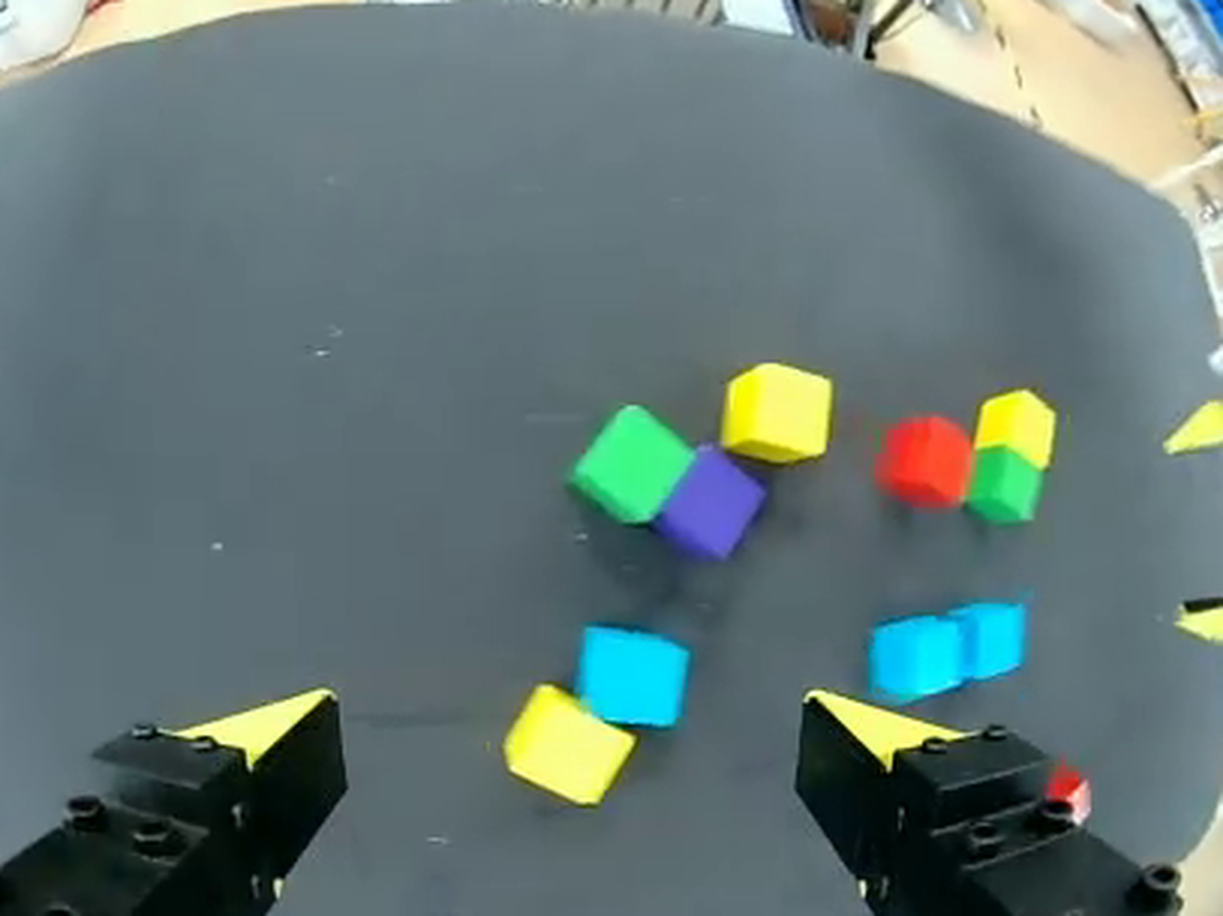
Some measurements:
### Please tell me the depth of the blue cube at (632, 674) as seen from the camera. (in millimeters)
212

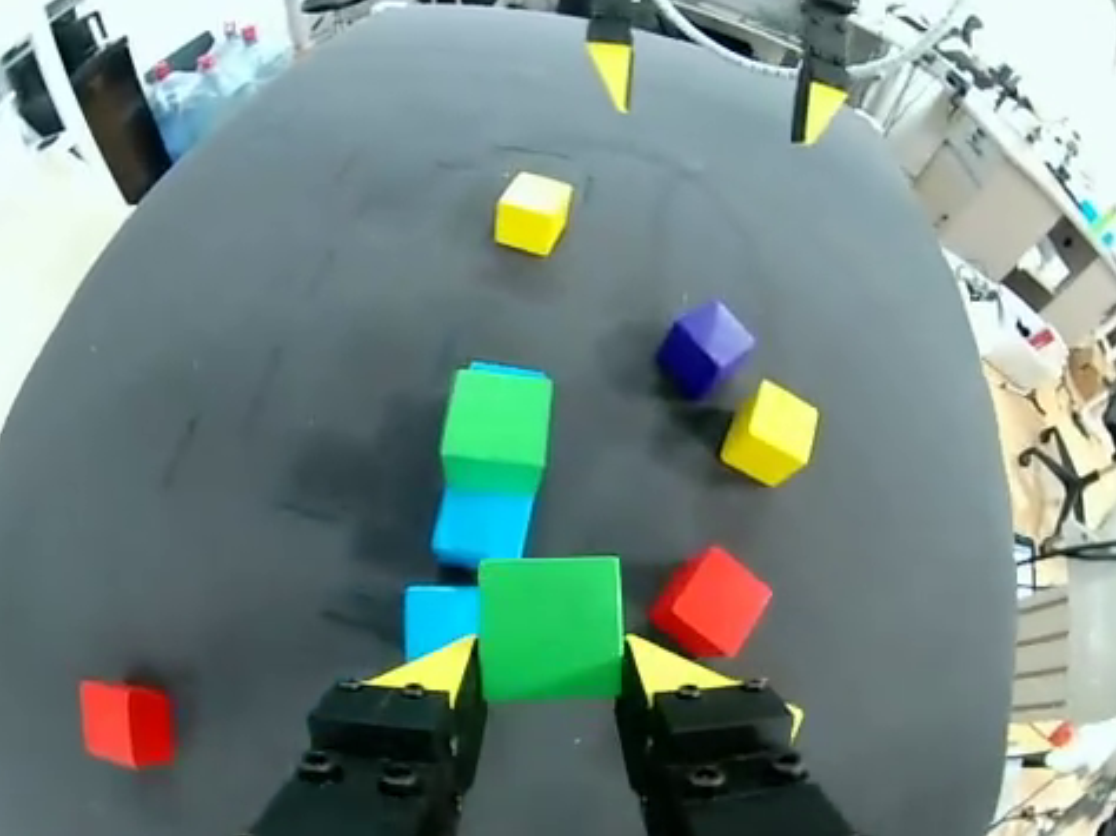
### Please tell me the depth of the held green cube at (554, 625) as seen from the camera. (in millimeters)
99

